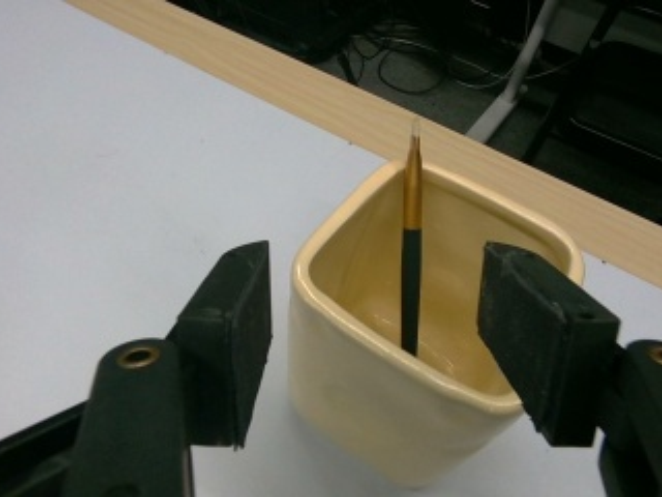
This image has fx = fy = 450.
(1) Find the black-and-gold pen and give the pixel.
Solution: [410, 257]
(2) Which one is deeper in the image, point [452, 193] or point [234, 148]?
Solution: point [234, 148]
(3) i need the depth for point [648, 199]
Report lengths in cm.
Solution: 139.6 cm
